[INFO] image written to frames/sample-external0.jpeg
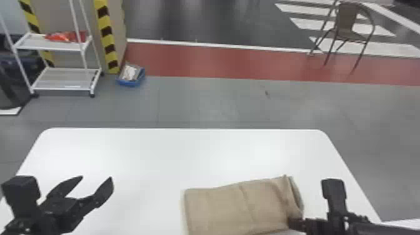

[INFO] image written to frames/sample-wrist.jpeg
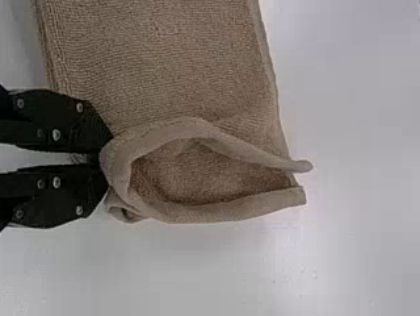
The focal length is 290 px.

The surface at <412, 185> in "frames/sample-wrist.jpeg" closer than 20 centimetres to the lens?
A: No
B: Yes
A: No
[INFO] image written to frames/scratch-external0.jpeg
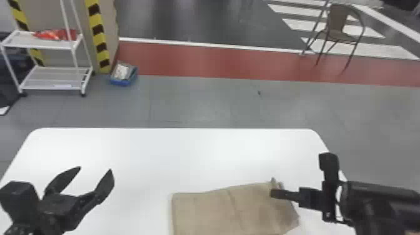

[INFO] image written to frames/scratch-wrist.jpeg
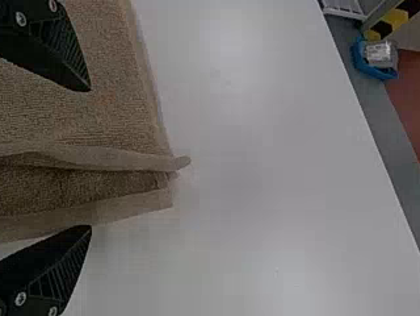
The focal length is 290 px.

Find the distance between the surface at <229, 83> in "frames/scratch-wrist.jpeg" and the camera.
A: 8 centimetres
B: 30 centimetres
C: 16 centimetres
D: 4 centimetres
B: 30 centimetres
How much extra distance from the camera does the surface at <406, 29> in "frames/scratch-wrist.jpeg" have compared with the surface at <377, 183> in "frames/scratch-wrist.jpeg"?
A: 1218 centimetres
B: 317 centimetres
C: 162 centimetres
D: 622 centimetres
C: 162 centimetres
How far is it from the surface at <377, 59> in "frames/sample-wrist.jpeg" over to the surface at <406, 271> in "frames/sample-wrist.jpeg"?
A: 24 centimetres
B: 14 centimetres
A: 24 centimetres
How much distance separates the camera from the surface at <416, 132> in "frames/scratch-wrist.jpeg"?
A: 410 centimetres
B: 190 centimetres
B: 190 centimetres
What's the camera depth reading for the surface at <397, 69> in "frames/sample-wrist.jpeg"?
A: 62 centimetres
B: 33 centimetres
B: 33 centimetres
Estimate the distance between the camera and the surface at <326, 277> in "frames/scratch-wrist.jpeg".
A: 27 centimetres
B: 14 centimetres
A: 27 centimetres
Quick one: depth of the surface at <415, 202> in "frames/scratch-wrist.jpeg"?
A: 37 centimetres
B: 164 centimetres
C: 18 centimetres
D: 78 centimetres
B: 164 centimetres
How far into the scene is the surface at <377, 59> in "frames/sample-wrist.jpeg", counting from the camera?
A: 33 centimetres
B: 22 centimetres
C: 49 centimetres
A: 33 centimetres
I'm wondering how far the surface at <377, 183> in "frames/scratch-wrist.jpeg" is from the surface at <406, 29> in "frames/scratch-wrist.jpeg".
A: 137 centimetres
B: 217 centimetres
B: 217 centimetres
